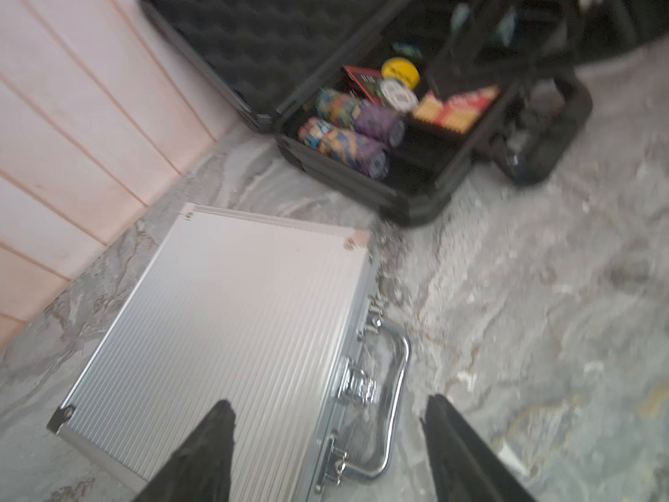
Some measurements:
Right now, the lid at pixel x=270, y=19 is 0.44 m from the gripper tips.
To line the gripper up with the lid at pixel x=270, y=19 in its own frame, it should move 0.08 m to the left and 0.15 m up.
